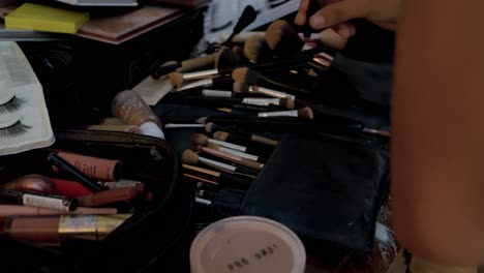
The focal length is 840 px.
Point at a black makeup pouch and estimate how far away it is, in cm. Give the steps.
Position in the image: (324, 188)
Opposite edges: (249, 188), (387, 189)
Size in the image = √((387 − 249)² + (189 − 188)²) = 138 px
True size ≈ 12.3 cm
Distance from the camera = focal length × true size / size in the image = 840 × 12.3 / 138 = 74.9 cm
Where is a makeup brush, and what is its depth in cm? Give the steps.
Position in the image: (263, 65)
Opposite edges: (182, 78), (327, 54)
Size in the image = √((327 − 182)² + (78 − 54)²) = 147 px
True size ≈ 16.5 cm
Distance from the camera = focal length × true size / size in the image = 840 × 16.5 / 147 = 94.3 cm
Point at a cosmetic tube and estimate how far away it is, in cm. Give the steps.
Position in the image: (137, 113)
Opposite edges: (115, 96), (163, 135)
Size in the image = √((163 − 115)² + (135 − 96)²) = 62 px
True size ≈ 6.4 cm
Distance from the camera = focal length × true size / size in the image = 840 × 6.4 / 62 = 86.7 cm
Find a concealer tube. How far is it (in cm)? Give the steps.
Position in the image: (93, 165)
Opposite edges: (57, 154), (122, 173)
Size in the image = √((122 − 57)² + (173 − 154)²) = 68 px
True size ≈ 5.7 cm
Distance from the camera = focal length × true size / size in the image = 840 × 5.7 / 68 = 70.4 cm
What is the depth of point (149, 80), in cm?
96.6
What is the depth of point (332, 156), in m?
0.790
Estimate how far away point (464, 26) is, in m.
0.502
